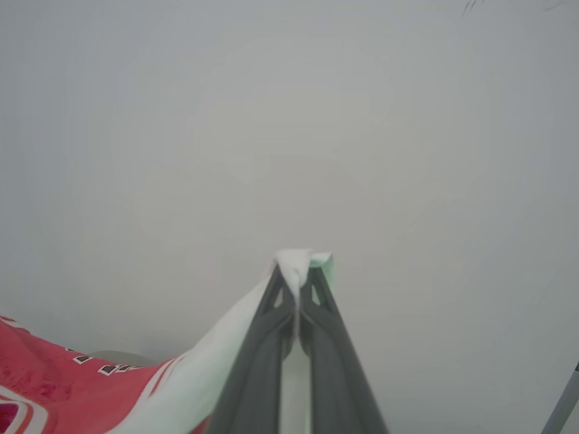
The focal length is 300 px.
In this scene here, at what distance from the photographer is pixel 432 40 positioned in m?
0.414

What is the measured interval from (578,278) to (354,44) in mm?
489

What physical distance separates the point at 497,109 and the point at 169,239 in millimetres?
578

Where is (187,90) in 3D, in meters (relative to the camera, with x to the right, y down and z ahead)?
(-0.178, -0.221, 0.524)

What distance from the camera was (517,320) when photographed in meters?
0.485

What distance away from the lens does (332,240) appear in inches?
21.54

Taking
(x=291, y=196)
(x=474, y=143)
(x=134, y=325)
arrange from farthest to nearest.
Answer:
1. (x=134, y=325)
2. (x=291, y=196)
3. (x=474, y=143)

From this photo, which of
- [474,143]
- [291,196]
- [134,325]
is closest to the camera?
[474,143]

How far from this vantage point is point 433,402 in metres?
0.578

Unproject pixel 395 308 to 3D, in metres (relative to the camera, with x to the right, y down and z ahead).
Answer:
(0.195, 0.169, 0.548)

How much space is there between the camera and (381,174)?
489 mm

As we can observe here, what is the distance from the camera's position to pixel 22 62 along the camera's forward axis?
0.529m

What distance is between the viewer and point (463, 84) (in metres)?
0.419

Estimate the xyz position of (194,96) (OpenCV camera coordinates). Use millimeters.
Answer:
(-166, -212, 526)

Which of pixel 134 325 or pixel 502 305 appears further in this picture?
pixel 134 325

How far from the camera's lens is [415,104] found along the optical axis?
443 mm

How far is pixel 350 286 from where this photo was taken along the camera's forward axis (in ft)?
1.845

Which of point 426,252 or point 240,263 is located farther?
point 240,263

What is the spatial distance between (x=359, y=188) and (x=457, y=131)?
0.547ft

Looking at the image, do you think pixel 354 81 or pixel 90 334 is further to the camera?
pixel 90 334

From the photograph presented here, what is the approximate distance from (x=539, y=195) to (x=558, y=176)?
0.035m

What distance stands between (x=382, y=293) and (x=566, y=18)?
1.556ft

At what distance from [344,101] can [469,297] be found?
1.262 feet
